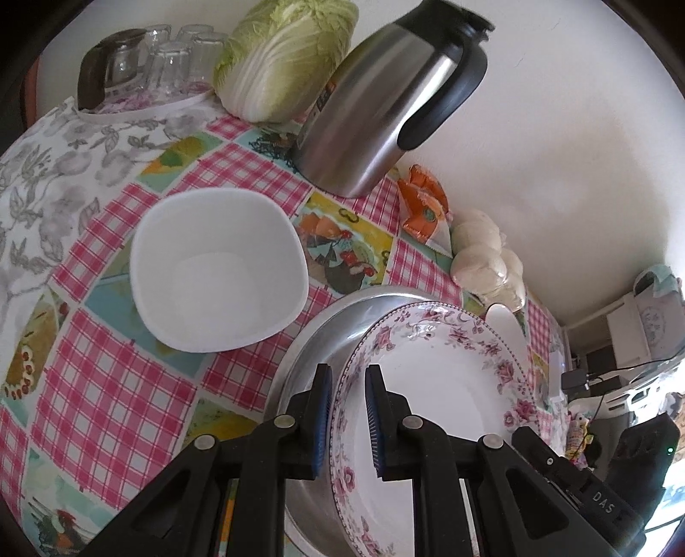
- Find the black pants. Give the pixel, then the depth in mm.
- I can't see the black pants here.
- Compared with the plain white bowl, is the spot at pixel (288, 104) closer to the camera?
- no
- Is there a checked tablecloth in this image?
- yes
